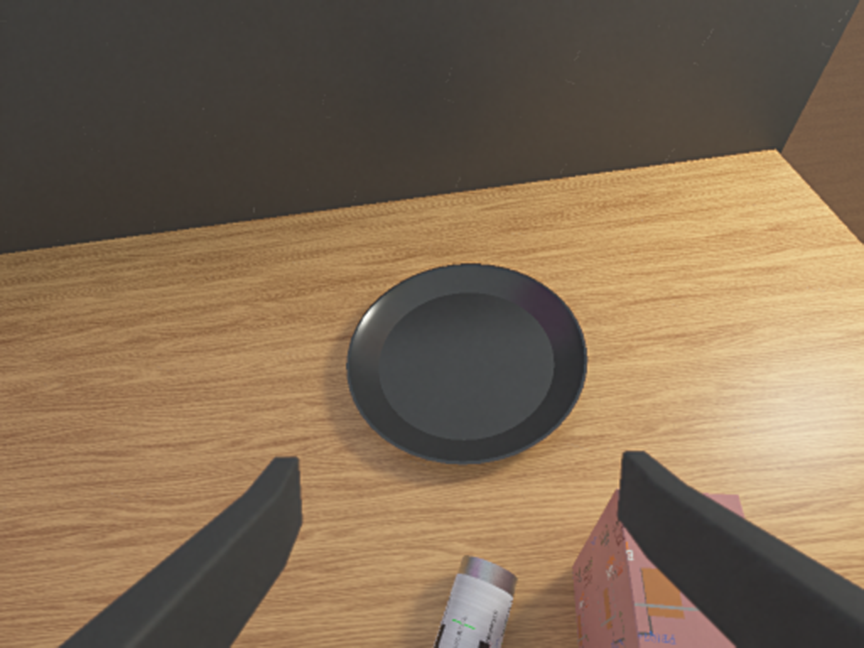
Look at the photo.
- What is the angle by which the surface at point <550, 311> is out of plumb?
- 58 degrees
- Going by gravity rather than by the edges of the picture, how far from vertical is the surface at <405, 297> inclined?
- 58 degrees
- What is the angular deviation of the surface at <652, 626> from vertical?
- 90 degrees
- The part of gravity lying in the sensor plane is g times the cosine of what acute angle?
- 52 degrees
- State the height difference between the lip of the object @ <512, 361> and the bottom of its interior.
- 0.8 inches
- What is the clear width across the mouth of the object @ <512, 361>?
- 10.6 inches
